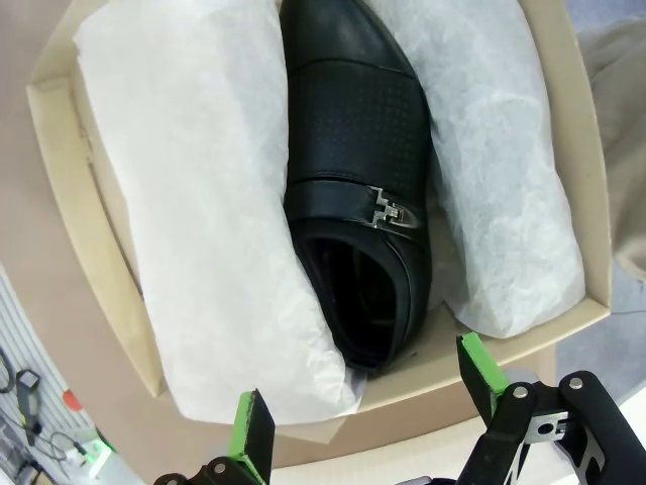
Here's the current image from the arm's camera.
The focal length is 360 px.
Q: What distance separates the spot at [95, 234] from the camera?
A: Seen from the camera, the spot at [95, 234] lies at a depth of 0.295 m.
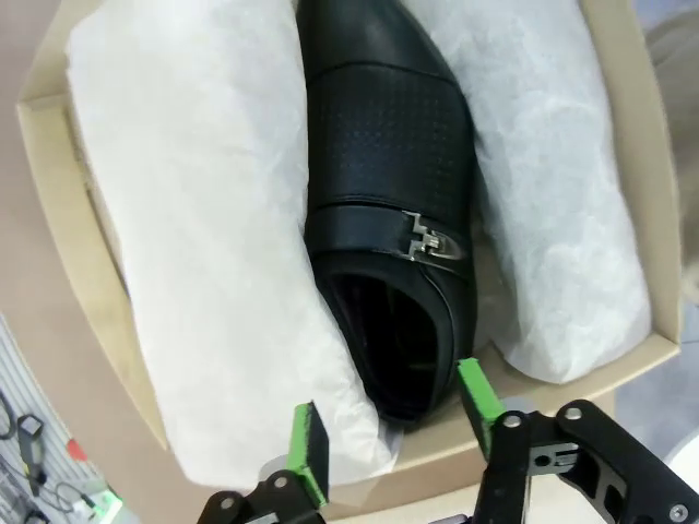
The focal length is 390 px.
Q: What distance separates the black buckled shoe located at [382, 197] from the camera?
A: Seen from the camera, the black buckled shoe located at [382, 197] lies at a depth of 0.179 m.
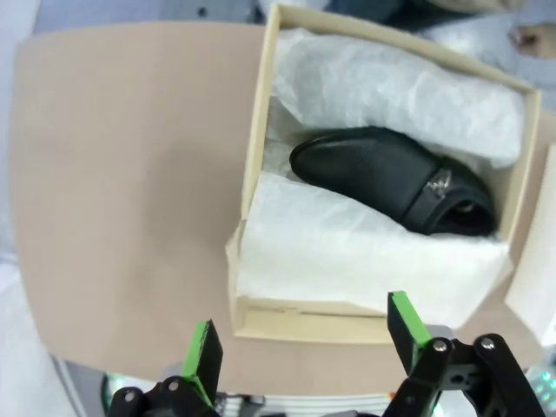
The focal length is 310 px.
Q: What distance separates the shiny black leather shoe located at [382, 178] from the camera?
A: Seen from the camera, the shiny black leather shoe located at [382, 178] lies at a depth of 0.318 m.
